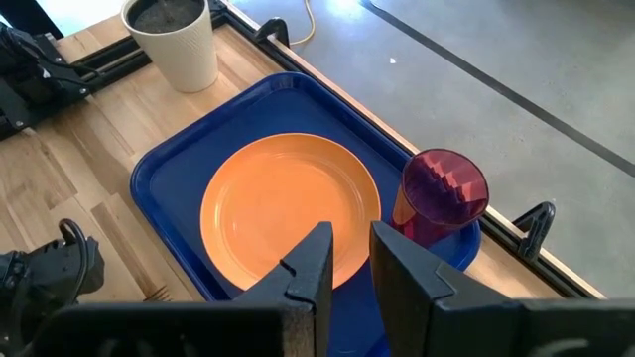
### A card covers exactly one half of the image, right or left. Which half must it be if the translucent dark-red plastic cup is hidden? Answer in JSON.
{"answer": "right"}

### Of two statements, 'the translucent dark-red plastic cup is left of the centre' and 'the translucent dark-red plastic cup is right of the centre', which is true, the second or the first? Answer in JSON.
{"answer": "the second"}

